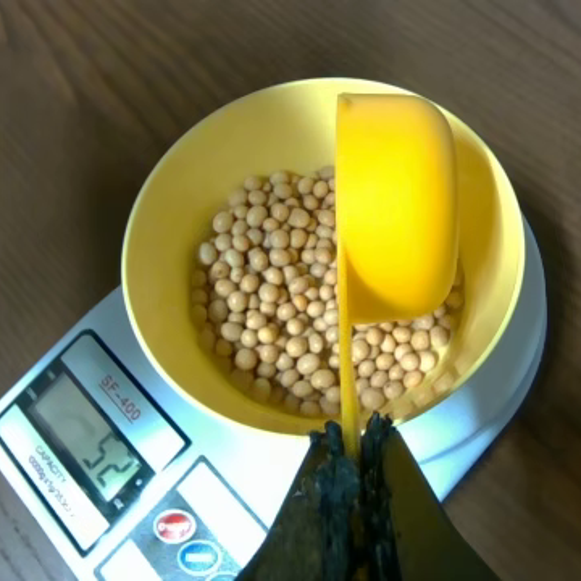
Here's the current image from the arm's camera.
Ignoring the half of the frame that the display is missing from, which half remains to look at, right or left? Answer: Left
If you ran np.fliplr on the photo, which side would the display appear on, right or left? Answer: Right
